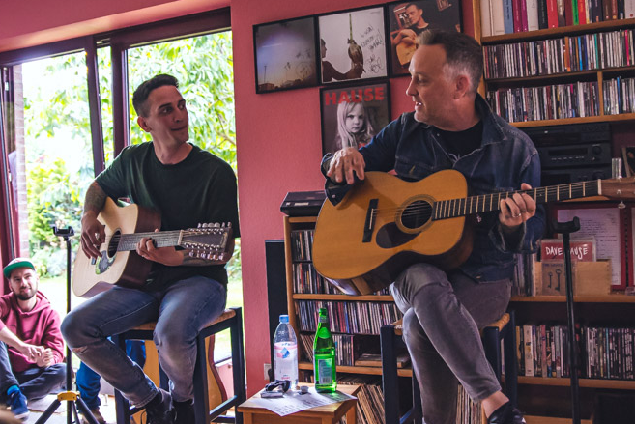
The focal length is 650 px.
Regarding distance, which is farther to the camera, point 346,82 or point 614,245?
point 346,82

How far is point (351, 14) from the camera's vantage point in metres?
3.09

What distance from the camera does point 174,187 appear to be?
8.16 ft

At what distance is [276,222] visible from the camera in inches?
129

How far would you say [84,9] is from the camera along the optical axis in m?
3.83

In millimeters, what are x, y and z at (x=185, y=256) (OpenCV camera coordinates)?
(-474, 159, 2306)

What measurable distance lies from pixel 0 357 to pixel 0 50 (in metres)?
2.12

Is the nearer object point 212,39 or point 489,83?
point 489,83

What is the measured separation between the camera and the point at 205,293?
2.30 meters

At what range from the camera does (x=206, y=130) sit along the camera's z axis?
381cm

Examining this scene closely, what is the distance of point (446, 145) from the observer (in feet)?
6.93

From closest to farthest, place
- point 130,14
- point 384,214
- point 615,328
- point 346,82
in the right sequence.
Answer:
1. point 384,214
2. point 615,328
3. point 346,82
4. point 130,14

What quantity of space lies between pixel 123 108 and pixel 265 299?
5.14ft

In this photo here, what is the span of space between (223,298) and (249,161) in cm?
113

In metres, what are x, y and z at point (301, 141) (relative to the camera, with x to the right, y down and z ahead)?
(-0.08, -0.35, 3.22)

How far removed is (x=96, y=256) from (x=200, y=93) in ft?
5.26

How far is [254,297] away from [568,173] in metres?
1.66

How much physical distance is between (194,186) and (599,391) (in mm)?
1733

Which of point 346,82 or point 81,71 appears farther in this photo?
point 81,71

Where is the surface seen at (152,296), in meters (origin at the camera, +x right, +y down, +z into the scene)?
(-0.61, 0.31, 2.36)

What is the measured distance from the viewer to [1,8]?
416 cm

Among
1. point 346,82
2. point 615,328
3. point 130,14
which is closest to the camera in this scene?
point 615,328

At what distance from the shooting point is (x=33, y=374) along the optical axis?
12.5 ft
